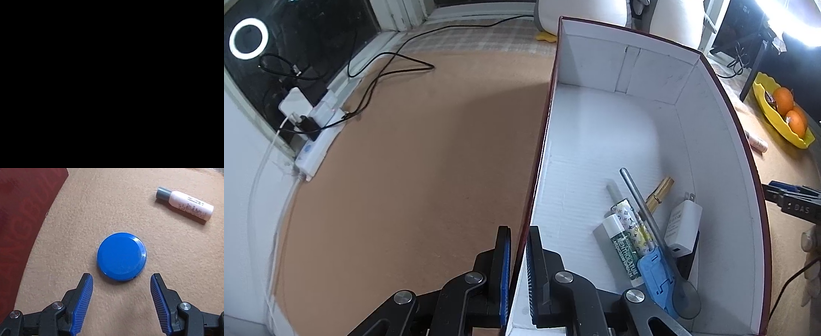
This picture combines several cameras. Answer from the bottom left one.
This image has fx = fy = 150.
[request] Measure the width of the disc at <121, 256> from the image. I need it in inches. Tell me briefly.
[reply] For the disc at <121, 256>, the width is 1.9 in.
[request] How far off is the tan cloth at <201, 272> from whoever took this picture? I need it in inches. Use a full sentence.
[reply] By my estimate, the tan cloth at <201, 272> is 5.7 in from the camera.
